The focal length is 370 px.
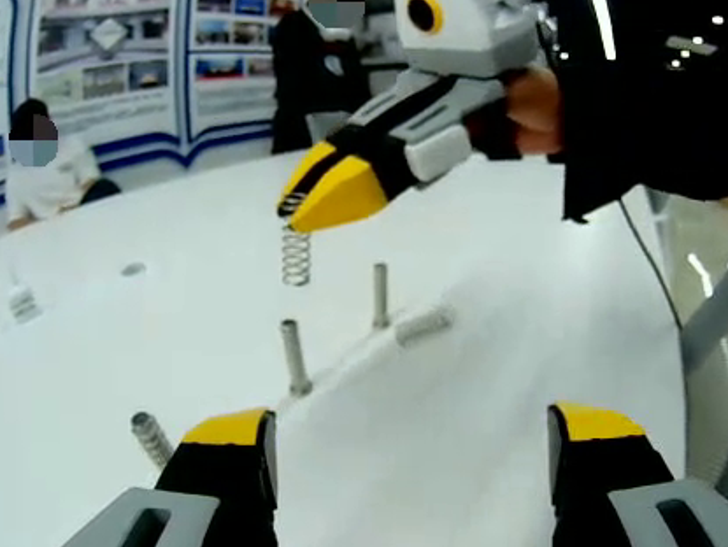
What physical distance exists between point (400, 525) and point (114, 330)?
0.312 meters

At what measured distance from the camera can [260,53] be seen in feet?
7.102

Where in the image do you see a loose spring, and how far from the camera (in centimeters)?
[423,323], 31.2 centimeters

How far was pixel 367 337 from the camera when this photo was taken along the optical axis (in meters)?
0.311

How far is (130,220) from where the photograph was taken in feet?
2.079

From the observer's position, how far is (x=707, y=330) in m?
0.232

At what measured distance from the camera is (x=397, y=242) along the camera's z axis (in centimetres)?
49.7

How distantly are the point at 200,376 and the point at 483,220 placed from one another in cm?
47.8

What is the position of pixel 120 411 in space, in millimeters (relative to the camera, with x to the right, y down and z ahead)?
(-184, 106, 221)

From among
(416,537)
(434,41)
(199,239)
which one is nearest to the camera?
(416,537)

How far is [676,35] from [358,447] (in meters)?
5.766

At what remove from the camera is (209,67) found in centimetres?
193.5

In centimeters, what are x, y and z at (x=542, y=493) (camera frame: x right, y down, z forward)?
(9.4, 12.6, 16.3)

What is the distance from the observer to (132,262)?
0.455 m

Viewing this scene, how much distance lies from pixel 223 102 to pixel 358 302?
2.265 metres

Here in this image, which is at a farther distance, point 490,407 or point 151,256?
point 151,256

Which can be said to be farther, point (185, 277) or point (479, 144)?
point (185, 277)

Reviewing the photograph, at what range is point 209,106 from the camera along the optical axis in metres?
2.042
